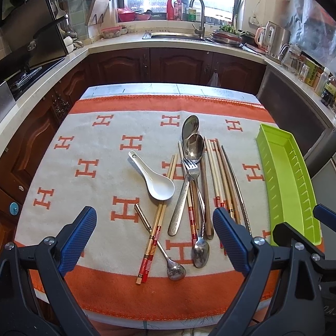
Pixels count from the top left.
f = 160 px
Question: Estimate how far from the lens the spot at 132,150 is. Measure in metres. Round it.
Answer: 0.33 metres

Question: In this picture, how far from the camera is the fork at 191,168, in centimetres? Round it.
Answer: 28 centimetres

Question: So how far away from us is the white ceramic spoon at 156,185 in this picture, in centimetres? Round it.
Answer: 28 centimetres

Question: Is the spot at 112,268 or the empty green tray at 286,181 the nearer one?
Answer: the spot at 112,268

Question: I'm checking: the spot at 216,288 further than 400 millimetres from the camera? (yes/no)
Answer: no

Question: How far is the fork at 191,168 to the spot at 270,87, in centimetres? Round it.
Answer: 92 centimetres

